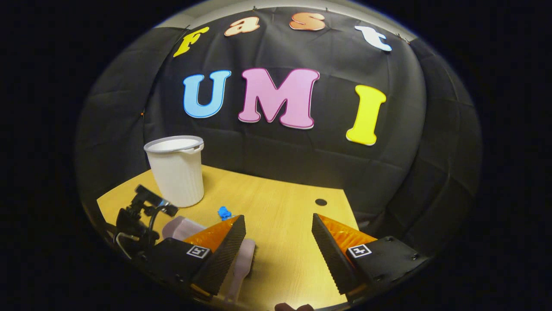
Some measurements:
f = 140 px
What distance separates the desk near (280,207) from the camera, in cm? Tell me briefly.
It's 51.0 centimetres away.
How far into the scene is the spot at (324,147), counting from the camera, in cm? Tell me briefly.
I'd estimate 59.4 centimetres.
Estimate depth: the spot at (175,152). (in cm) Tell me briefly.
Estimated at 31.9 centimetres.
What's the distance between the desk near (280,207) and the spot at (169,169), in cm? Tell me briefly.
My estimate is 42.7 centimetres.
How much distance separates the camera from the spot at (169,169), in cm? Tell me briefly.
Maybe 32.4 centimetres.
Compared with the spot at (349,67), is the spot at (183,114) farther from the camera? True or false?
true
